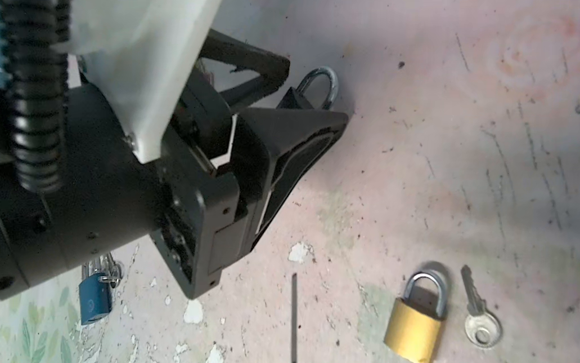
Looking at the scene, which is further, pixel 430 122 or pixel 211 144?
pixel 430 122

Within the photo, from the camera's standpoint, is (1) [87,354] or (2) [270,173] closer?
(2) [270,173]

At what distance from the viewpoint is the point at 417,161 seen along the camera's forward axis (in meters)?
0.17

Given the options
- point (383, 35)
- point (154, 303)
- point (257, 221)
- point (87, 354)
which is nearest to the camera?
point (257, 221)

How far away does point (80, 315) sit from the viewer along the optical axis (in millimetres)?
377

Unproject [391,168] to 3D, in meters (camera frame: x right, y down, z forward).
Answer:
(0.049, -0.005, 0.181)

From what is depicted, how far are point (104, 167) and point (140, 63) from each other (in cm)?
3.1

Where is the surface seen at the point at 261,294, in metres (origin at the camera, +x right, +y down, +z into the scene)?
(-0.017, 0.063, 0.226)

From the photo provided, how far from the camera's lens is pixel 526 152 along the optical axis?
0.15 meters

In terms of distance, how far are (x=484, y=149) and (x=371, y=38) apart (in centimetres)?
7.9

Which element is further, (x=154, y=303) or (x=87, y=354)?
(x=87, y=354)

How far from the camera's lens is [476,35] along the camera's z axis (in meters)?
0.16

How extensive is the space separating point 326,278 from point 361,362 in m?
0.04

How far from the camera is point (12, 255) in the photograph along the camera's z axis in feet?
0.34

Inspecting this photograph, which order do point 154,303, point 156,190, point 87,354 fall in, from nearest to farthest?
point 156,190 → point 154,303 → point 87,354

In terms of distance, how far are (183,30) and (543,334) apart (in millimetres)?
153

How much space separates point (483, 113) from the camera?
0.516 ft

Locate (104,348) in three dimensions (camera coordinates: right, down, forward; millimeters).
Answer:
(-166, 139, 339)

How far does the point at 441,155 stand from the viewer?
0.547 feet

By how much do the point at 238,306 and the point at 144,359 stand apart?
0.380 ft

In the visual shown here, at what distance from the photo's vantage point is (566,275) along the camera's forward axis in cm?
13.4

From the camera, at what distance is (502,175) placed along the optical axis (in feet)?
0.49
